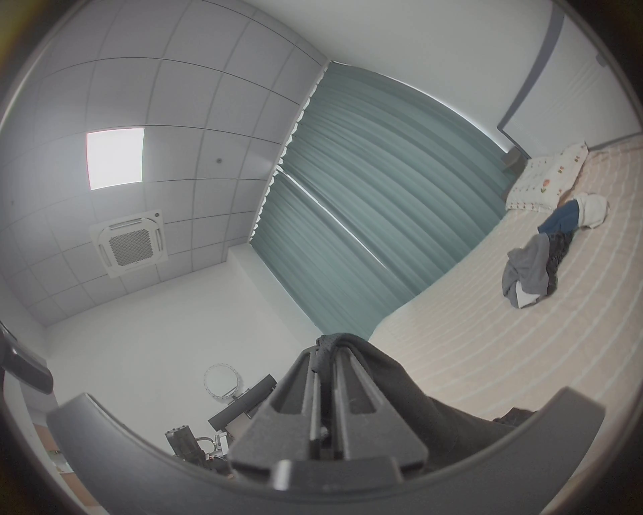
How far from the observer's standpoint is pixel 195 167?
1.578m

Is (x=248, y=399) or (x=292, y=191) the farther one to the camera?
(x=292, y=191)

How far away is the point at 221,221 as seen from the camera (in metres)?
2.481

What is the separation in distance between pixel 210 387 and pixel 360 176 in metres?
3.258

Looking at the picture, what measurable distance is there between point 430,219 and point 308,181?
1556 millimetres

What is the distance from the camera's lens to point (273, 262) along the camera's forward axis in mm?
3067

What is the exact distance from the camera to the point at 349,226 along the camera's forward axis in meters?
2.036

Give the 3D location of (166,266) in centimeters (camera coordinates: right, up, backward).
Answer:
(-244.8, -13.6, -219.1)

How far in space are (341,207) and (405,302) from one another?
1353mm

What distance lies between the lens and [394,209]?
168.3 cm

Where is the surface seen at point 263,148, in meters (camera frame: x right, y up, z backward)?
(-0.774, 1.483, -2.054)

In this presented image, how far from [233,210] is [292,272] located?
1.382 metres

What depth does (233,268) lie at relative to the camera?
3.109 m

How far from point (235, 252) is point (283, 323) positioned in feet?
5.199

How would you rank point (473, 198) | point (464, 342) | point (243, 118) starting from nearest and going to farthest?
point (464, 342), point (473, 198), point (243, 118)

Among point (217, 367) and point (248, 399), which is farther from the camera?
point (217, 367)

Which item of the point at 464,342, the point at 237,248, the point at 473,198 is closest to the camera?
the point at 464,342

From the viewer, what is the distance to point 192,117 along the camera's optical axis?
45.09 inches

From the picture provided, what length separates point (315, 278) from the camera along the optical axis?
2570 millimetres

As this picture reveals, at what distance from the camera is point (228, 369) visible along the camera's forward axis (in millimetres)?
2028

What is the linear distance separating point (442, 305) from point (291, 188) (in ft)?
7.487

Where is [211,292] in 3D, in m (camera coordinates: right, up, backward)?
(-1.904, -0.607, -2.679)

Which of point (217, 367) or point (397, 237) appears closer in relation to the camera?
point (397, 237)
